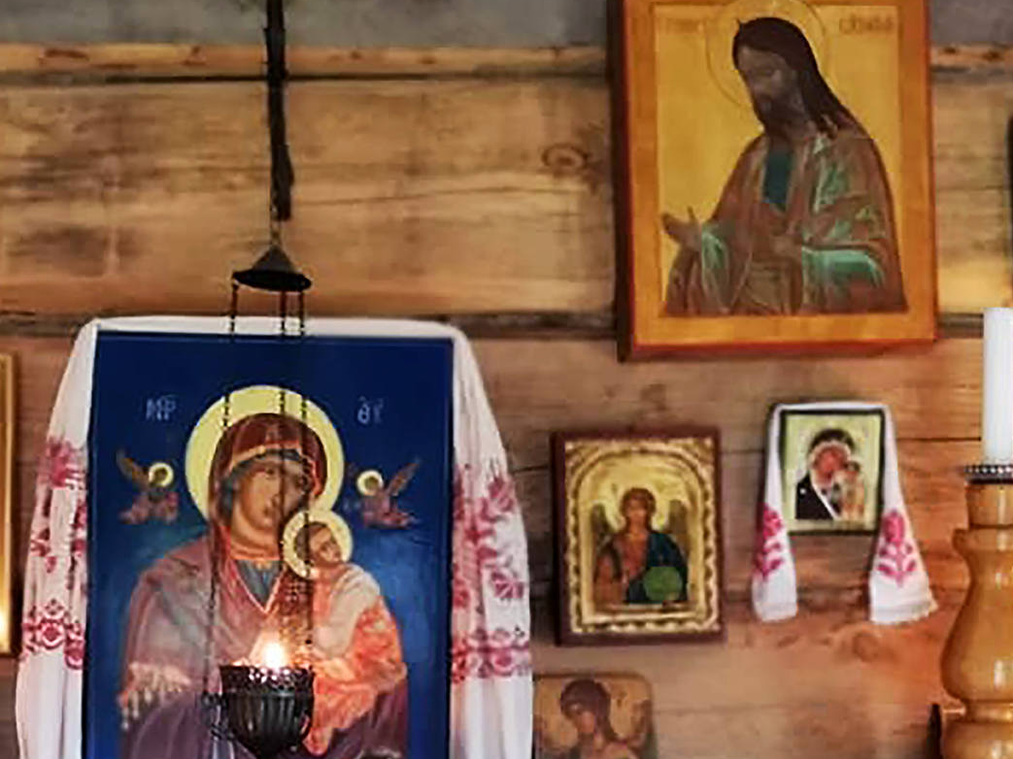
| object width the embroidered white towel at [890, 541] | 0.14 meters |
